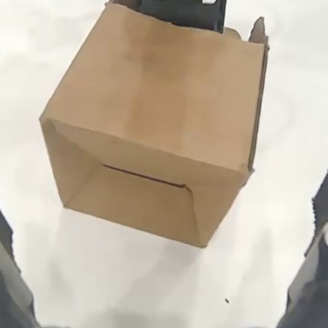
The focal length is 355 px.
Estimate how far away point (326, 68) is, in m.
0.290
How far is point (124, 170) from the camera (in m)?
0.149
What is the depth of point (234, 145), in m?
0.134
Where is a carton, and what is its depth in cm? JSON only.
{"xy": [156, 99], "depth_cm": 14.4}
